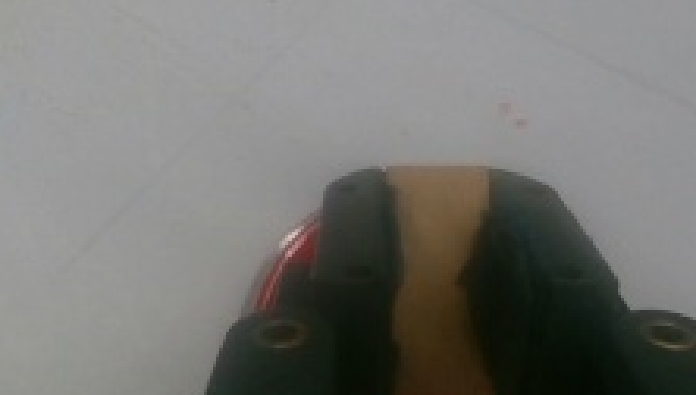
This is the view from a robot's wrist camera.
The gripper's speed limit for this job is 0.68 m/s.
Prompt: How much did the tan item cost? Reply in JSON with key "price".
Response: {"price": "can't tell from the photo"}

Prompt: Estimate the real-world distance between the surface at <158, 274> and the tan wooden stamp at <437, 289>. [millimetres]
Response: 83

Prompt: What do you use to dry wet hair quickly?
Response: A hair dryer

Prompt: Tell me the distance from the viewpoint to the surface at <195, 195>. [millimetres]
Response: 166

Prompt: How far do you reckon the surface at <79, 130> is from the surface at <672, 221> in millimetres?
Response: 151

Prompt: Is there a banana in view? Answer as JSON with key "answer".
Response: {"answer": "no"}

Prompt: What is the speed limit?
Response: The speed limit is 0.68 m/s.

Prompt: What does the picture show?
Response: A black gripper over a pale surface, with a tan piece between its fingers and part of a shiny red curved object at the left.

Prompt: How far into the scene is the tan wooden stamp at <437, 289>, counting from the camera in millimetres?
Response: 92

